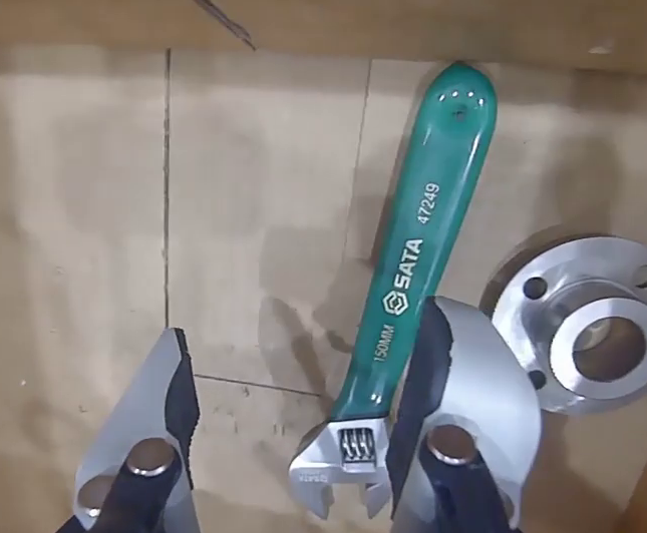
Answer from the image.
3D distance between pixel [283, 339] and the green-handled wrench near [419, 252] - 5.8 centimetres
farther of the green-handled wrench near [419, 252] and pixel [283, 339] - pixel [283, 339]
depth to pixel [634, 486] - 15.5 centimetres
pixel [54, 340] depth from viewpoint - 18.1 centimetres
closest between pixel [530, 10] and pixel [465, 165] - pixel [530, 10]
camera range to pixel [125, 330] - 17.6 centimetres
